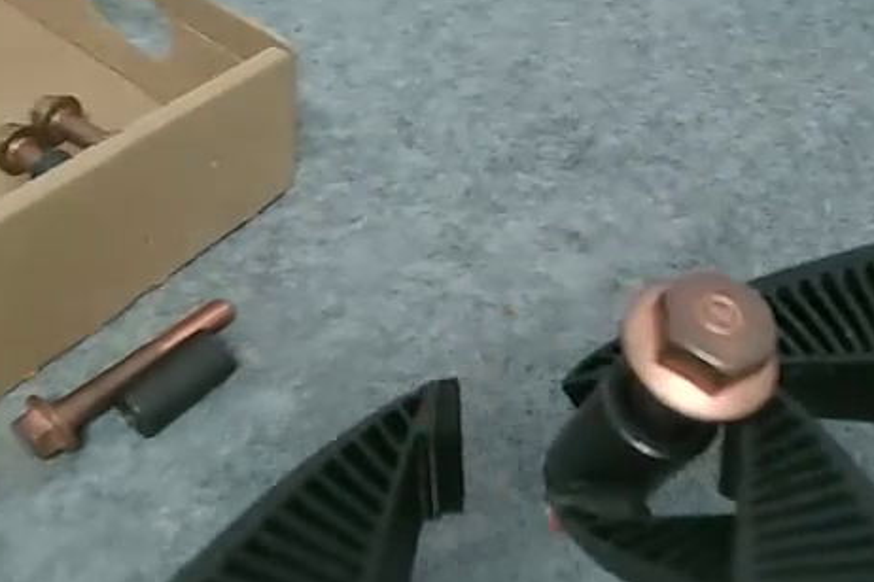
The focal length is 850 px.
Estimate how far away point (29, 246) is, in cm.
24.3
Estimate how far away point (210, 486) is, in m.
0.261
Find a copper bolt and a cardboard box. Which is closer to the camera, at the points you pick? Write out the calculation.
Copper bolt: at (697, 339), depth ~ 10.7 cm
Cardboard box: at (29, 263), depth ~ 24.7 cm
Compare the depths: 10.7 < 24.7
Closer: copper bolt
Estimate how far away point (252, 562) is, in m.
0.091
